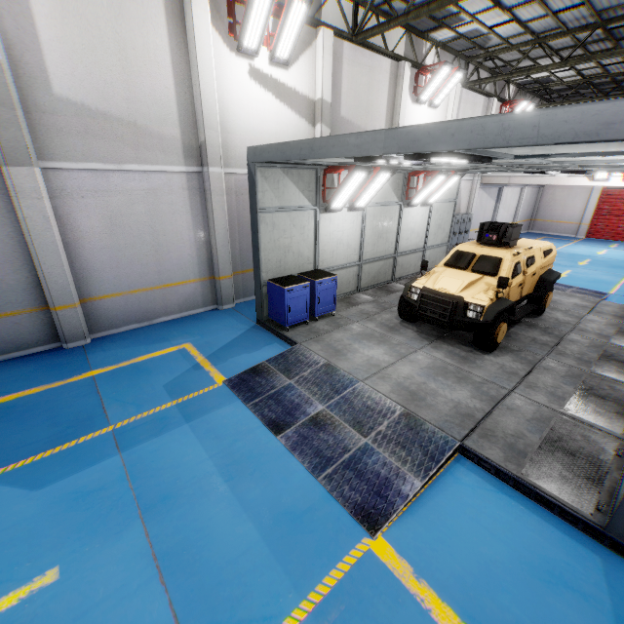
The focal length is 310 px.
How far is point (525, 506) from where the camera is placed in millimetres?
4035

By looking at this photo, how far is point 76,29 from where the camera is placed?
619cm

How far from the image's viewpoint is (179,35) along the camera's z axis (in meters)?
7.28

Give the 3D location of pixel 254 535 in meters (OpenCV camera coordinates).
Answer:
(-0.67, 2.62, 3.66)

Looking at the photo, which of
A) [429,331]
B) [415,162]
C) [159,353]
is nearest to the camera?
[415,162]

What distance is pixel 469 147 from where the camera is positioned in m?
3.69

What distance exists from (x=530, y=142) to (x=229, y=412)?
18.6ft

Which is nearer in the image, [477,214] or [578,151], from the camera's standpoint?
[578,151]

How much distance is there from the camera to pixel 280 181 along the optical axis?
780 cm

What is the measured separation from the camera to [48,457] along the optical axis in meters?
4.62

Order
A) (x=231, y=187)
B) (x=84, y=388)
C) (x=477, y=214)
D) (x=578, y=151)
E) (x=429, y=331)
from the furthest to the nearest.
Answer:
(x=477, y=214)
(x=231, y=187)
(x=429, y=331)
(x=84, y=388)
(x=578, y=151)

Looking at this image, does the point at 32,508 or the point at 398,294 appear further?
the point at 398,294

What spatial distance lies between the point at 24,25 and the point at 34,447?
7.49m

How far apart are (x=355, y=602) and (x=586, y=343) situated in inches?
322

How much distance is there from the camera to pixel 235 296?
10359 mm

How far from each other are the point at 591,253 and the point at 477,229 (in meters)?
6.48

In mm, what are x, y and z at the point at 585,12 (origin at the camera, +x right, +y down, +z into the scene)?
(9197, -10082, 10492)

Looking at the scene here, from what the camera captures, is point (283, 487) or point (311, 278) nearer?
point (283, 487)

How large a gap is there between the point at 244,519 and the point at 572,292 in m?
13.5

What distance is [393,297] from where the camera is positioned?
1059cm

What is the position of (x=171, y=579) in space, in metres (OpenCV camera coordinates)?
(-1.46, 2.78, 3.24)

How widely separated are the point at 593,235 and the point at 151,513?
32.1 metres

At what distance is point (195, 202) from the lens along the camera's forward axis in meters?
8.63
